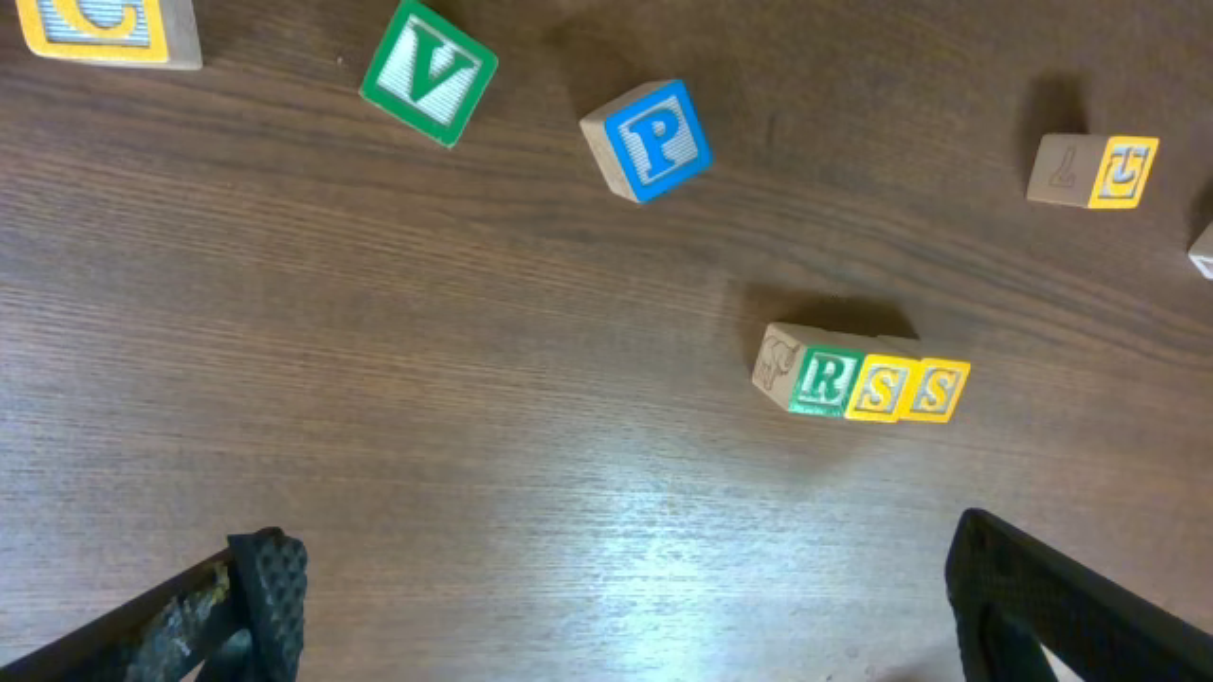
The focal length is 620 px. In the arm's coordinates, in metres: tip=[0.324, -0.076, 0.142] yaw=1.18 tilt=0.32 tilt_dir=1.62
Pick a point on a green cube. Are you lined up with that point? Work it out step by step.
Green cube: pixel (431, 67)
Going straight down, the gripper lands at: (491, 307)
Offset right in the image ≈ -0.017 m
Offset up in the image ≈ 0.081 m
Image right, in the arm's axes = (cos(yaw), sin(yaw)) = (cos(1.18), sin(1.18)) = (0.381, 0.925)
Image up, in the arm's axes = (-sin(yaw), cos(yaw)) = (-0.925, 0.381)
Move = offset right × image right + offset up × image up = -0.017 × (0.381, 0.925) + 0.081 × (-0.925, 0.381) = (-0.081, 0.015) m
Target = tip + move = (0.324, -0.076) + (-0.081, 0.015) = (0.243, -0.061) m
Length of the move = √((-0.081)² + 0.015²) = 0.082 m
Lined up (within 0.02 m)? 0.082 ≥ 0.02, so no
